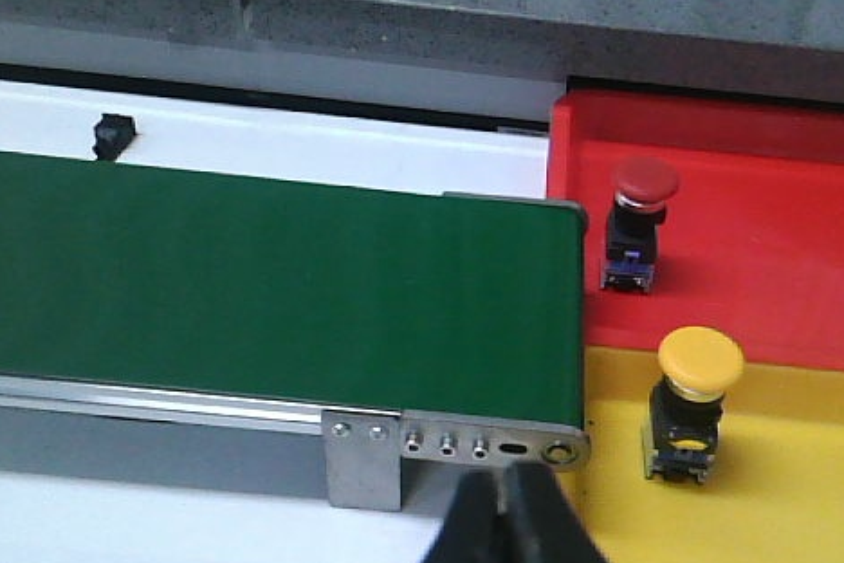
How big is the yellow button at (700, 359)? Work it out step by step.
True span ≈ 3.7 cm
Endpoints: (658, 349), (742, 370)
Apparent span = √((742 − 658)² + (370 − 349)²) = 87 px
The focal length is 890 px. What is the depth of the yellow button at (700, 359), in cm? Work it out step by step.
Distance = focal length × true span / apparent span = 890 × 3.7 / 87 = 37.9 cm
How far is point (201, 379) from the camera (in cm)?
37.5
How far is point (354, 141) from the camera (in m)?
0.63
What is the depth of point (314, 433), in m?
0.38
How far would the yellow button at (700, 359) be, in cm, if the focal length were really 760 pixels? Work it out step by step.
Distance = focal length × true span / apparent span = 760 × 3.7 / 87 = 32.3 cm
